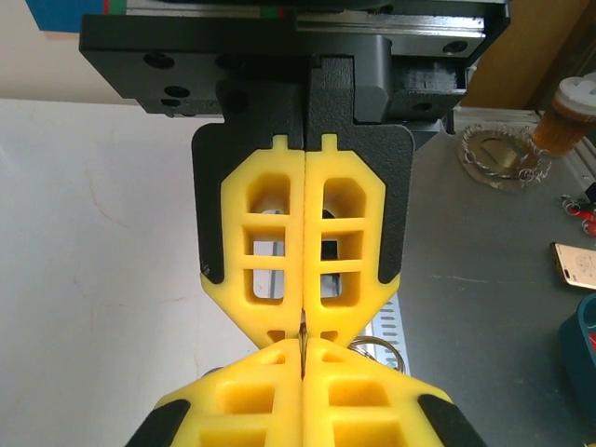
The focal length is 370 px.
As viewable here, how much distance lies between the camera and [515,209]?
2.020 ft

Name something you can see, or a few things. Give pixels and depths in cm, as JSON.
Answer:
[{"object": "phone", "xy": [577, 265], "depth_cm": 53.3}, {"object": "cup", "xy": [568, 116], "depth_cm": 64.5}]

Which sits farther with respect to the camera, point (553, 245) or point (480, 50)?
point (553, 245)

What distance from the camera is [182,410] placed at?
0.204ft

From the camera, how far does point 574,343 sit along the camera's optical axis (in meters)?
0.423

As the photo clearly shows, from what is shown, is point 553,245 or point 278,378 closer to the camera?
point 278,378

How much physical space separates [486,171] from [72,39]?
802mm

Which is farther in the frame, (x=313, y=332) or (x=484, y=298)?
(x=484, y=298)

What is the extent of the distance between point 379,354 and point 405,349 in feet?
0.113

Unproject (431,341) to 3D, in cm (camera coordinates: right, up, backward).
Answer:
(17.0, -15.1, -46.6)

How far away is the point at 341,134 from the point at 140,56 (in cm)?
4.9

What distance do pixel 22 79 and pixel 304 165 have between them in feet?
2.975

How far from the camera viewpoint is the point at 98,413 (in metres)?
0.393

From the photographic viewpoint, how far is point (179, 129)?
27.50 inches

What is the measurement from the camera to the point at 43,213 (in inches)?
21.95

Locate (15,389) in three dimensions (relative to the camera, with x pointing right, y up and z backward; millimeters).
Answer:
(-315, -185, -403)

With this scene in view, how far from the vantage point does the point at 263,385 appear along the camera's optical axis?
71 millimetres

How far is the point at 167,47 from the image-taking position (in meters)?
0.080
